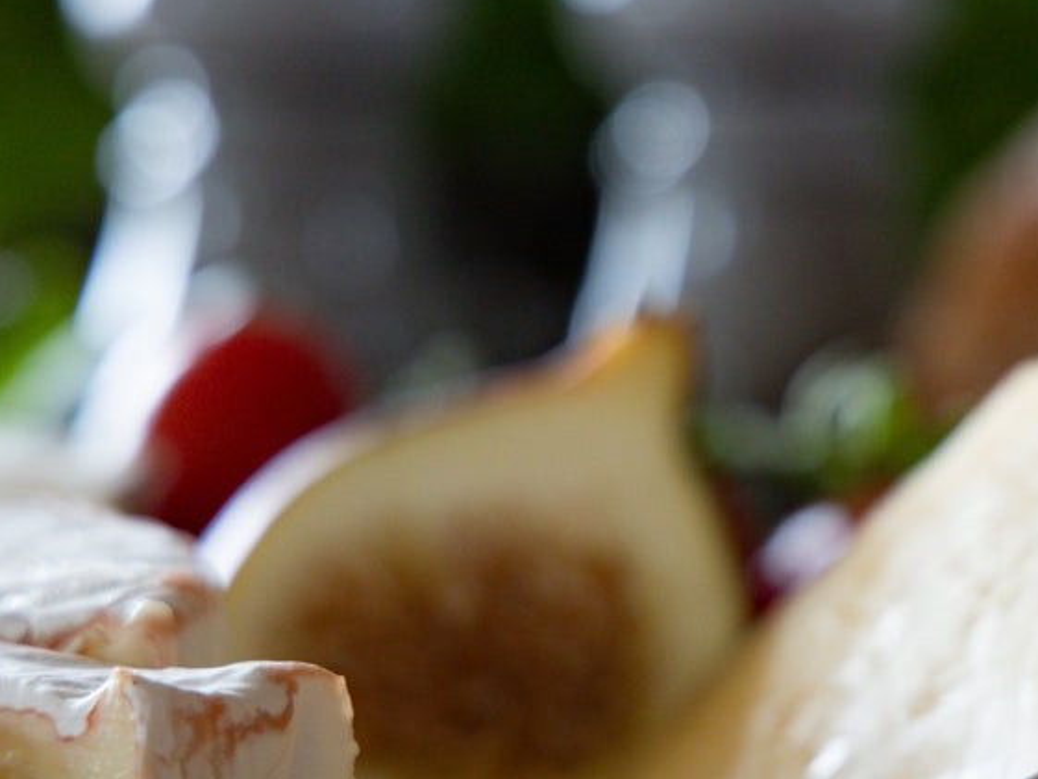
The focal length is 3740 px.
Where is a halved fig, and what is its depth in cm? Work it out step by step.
Position in the image: (496, 581)
Edges: (235, 655), (694, 457)
Span in pixels = sqrt((694 - 235)^2 + (655 - 457)^2) = 500 px
Real span: about 5.6 cm
Distance from the camera = focal length * real span / span in pixels = 3740 * 5.6 / 500 = 41.9 cm
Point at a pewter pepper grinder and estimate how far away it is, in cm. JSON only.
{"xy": [742, 80], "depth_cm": 60.0}
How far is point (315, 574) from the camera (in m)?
0.412
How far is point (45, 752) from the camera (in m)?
0.319
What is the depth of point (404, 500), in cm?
41.7
